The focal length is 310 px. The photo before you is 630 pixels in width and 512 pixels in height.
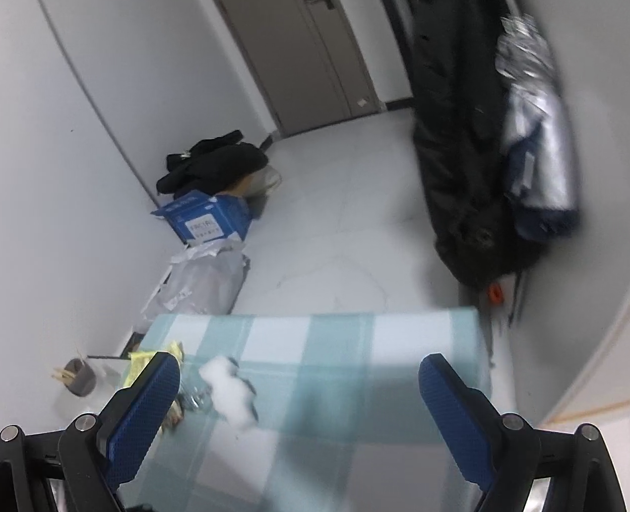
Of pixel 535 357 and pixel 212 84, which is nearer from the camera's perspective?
pixel 535 357

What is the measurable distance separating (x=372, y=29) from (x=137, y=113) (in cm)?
159.5

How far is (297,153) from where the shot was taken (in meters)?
2.015

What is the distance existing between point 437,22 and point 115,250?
3.998ft

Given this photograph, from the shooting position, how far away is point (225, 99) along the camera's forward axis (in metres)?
1.867

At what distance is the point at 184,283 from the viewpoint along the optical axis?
1047 mm

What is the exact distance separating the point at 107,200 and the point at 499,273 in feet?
4.147

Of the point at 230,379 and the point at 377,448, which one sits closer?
the point at 377,448

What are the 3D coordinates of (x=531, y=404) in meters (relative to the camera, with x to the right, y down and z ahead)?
(0.387, 0.255, 0.403)

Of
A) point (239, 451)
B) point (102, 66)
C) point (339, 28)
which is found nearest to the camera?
point (239, 451)

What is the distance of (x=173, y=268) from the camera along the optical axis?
1186 millimetres

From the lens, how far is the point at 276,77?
2.085 meters

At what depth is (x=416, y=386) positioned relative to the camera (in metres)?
0.233

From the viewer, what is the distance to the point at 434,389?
0.095 m

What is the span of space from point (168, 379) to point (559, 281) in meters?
0.431

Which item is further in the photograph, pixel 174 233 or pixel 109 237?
pixel 174 233

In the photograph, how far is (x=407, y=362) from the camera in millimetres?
252

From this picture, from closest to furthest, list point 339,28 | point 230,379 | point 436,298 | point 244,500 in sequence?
point 244,500, point 230,379, point 436,298, point 339,28

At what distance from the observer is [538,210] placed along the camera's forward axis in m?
0.240

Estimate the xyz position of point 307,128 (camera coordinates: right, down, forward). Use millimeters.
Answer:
(-54, -1021, 2346)

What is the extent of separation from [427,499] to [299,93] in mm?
2446

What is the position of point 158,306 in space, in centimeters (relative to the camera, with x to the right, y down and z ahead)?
(-55.0, 17.6, 99.1)

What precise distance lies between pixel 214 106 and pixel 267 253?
116.3 centimetres
